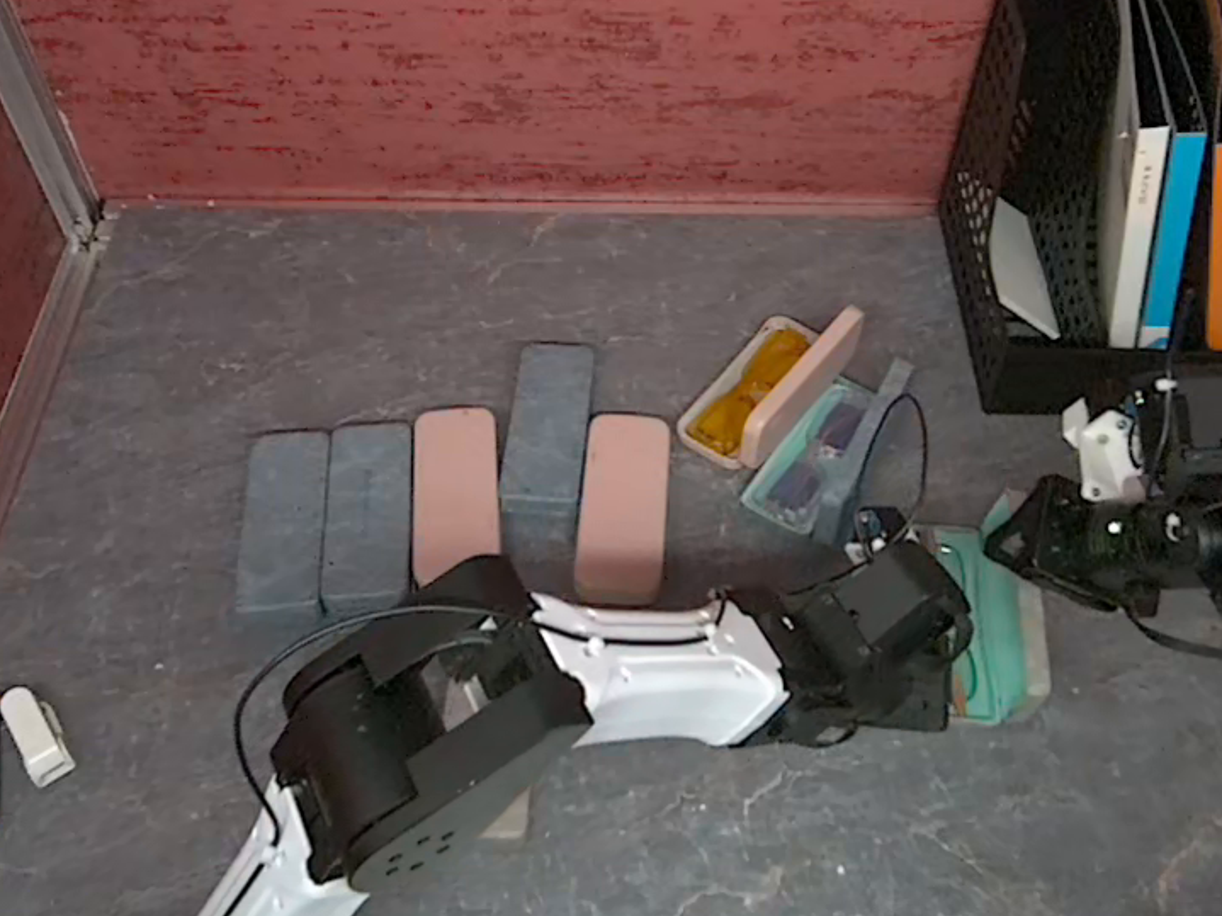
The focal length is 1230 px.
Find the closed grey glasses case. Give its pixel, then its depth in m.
(288, 474), 0.999 m
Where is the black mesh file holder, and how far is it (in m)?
(1022, 211), 1.219 m
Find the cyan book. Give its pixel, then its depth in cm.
(1175, 271), 96.2 cm
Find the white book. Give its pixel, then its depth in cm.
(1134, 177), 89.7 cm
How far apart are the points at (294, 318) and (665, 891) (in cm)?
59.8
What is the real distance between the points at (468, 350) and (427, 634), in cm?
59.3
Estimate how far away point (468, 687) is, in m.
0.57
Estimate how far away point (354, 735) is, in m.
0.53
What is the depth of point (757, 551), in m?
0.99
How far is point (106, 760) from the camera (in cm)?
88.2
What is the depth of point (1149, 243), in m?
0.95
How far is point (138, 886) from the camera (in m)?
0.83
